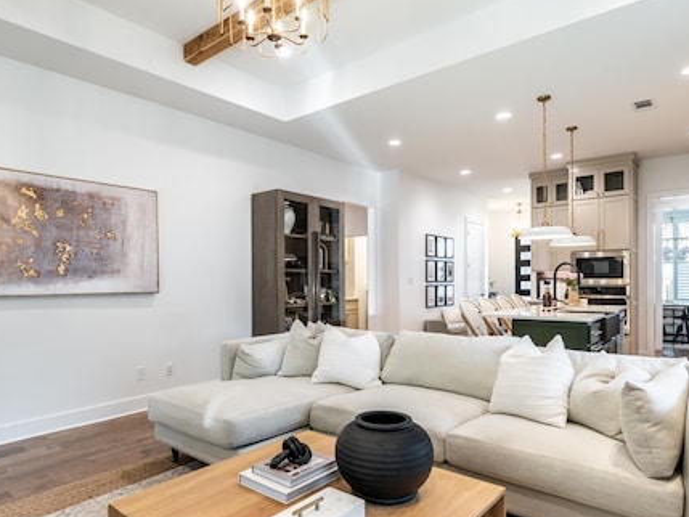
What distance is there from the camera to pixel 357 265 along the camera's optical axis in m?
7.24

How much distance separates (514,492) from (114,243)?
3497mm

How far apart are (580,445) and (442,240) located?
20.2ft

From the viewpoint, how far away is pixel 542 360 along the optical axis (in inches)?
98.2

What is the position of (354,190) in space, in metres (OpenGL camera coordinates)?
(0.12, 0.94, -6.74)

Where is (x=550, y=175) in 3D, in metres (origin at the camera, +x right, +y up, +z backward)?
(3.06, 1.22, -7.32)

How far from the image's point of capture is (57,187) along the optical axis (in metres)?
3.64

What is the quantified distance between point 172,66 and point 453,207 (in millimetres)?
5674

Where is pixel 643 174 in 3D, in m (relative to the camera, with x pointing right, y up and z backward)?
(4.14, 1.15, -6.86)

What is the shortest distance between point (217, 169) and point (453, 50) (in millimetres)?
2508

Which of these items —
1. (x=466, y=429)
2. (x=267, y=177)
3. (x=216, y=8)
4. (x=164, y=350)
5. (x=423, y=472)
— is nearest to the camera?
(x=423, y=472)

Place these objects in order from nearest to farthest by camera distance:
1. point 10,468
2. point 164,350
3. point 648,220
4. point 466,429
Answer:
point 466,429, point 10,468, point 164,350, point 648,220

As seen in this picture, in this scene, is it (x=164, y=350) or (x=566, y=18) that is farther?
(x=164, y=350)

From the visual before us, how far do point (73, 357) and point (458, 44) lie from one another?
3.88 meters

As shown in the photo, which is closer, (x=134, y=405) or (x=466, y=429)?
(x=466, y=429)

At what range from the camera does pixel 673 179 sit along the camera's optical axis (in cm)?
662

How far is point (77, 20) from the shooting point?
3.40 m

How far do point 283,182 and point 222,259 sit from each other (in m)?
1.31

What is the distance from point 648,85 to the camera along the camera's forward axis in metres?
4.21

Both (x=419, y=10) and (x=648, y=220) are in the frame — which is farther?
(x=648, y=220)

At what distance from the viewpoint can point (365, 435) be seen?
1552mm

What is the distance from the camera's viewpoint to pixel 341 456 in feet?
5.09

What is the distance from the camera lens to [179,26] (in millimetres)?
3799
